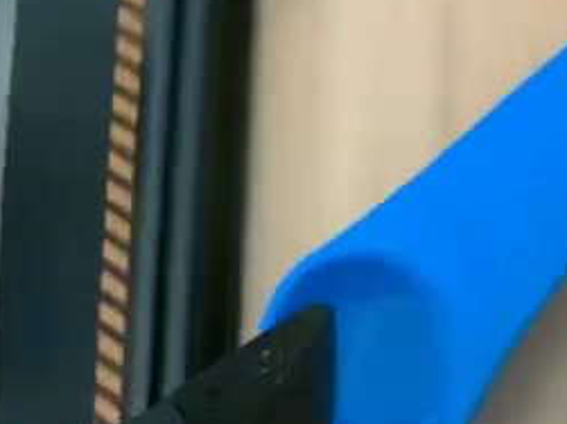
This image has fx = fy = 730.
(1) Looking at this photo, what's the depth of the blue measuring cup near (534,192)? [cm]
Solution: 13
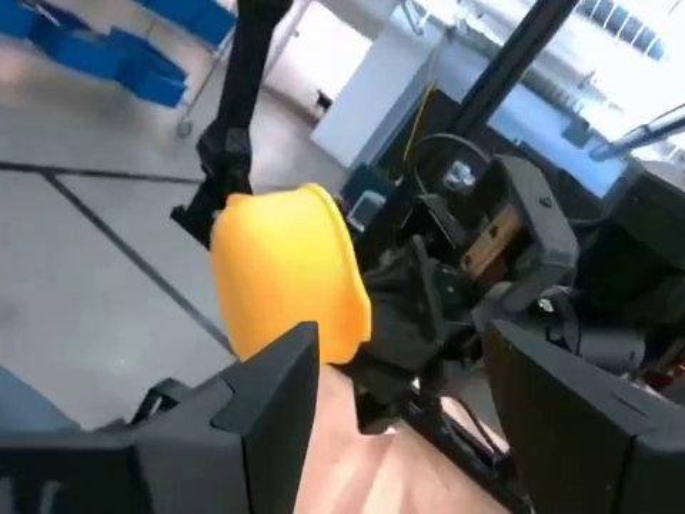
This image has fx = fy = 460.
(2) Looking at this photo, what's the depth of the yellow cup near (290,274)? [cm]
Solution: 16
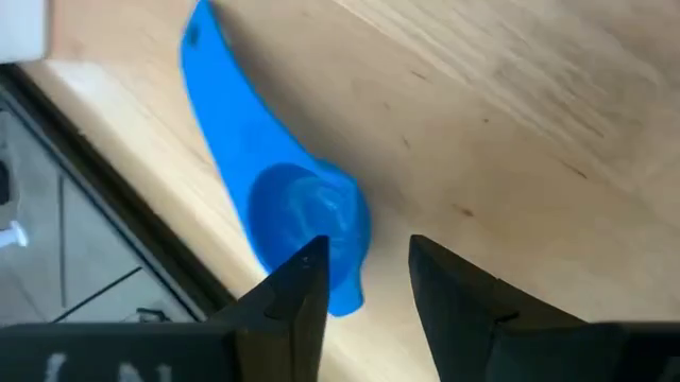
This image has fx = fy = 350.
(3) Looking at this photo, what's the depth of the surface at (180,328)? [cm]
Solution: 4
